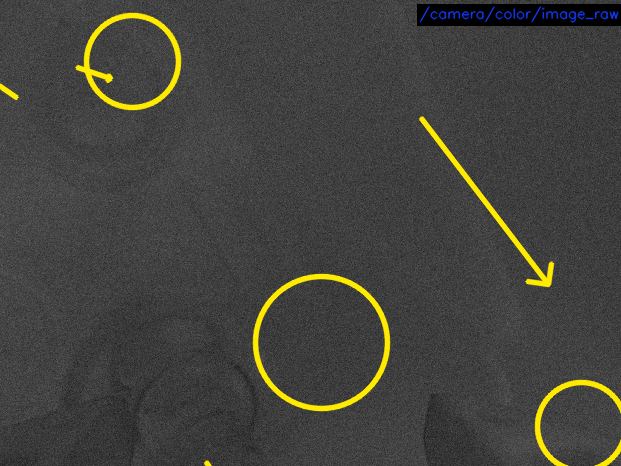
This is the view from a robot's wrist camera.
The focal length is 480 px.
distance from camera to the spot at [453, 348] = 10.3 inches.
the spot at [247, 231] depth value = 8.4 inches.
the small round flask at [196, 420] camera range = 8.2 inches.
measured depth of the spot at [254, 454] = 8.6 inches.
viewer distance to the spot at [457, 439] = 3.1 inches.
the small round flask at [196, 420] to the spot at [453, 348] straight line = 5.5 inches.
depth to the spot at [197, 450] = 8.2 inches.
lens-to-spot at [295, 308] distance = 8.8 inches.
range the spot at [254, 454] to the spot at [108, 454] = 6.1 inches.
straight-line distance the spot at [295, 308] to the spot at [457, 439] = 5.8 inches.
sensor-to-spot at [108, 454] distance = 3.1 inches.
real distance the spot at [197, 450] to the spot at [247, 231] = 4.0 inches.
